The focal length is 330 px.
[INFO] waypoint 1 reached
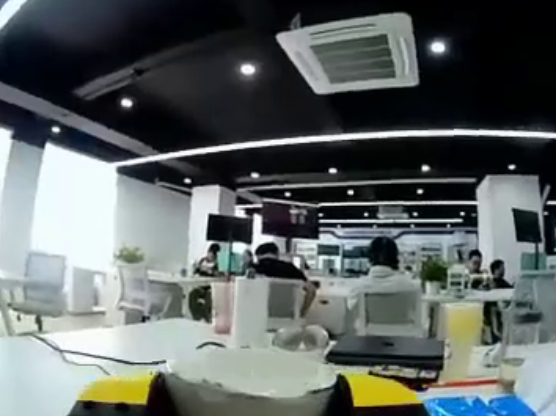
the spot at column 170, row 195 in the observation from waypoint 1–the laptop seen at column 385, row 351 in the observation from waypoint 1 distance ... 617 cm.
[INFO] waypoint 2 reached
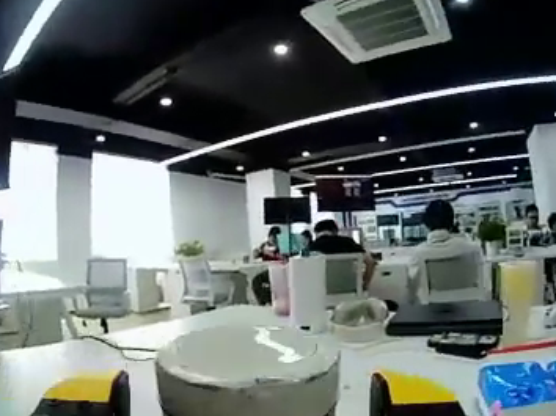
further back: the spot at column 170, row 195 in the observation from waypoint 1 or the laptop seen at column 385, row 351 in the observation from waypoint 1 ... The spot at column 170, row 195 in the observation from waypoint 1.
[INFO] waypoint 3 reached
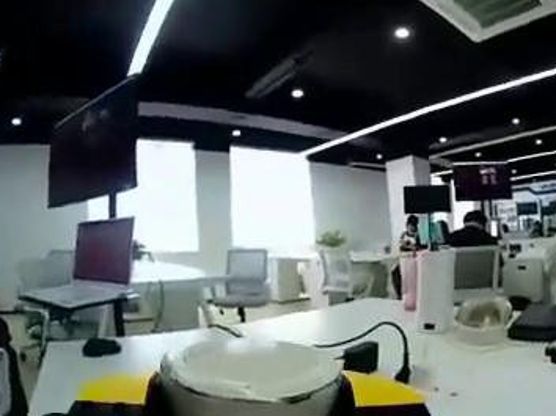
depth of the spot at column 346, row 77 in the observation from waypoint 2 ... 374 cm.
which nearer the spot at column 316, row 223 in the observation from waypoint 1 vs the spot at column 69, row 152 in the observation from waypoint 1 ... The spot at column 316, row 223 in the observation from waypoint 1.
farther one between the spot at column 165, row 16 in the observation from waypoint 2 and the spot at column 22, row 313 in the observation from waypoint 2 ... The spot at column 165, row 16 in the observation from waypoint 2.
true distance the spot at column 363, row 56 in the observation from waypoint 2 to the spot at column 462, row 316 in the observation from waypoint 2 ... 262 cm.
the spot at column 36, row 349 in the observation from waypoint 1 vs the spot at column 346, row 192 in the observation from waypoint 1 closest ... The spot at column 36, row 349 in the observation from waypoint 1.
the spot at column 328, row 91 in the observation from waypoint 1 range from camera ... 300 cm.
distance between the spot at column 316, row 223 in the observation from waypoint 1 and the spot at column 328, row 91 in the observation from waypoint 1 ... 136 cm.
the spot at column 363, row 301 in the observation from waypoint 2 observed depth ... 88 cm.
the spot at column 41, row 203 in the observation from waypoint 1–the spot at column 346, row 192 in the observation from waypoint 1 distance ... 505 cm.
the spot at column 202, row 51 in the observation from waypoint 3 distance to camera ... 313 cm.
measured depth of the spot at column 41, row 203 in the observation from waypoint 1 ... 400 cm.
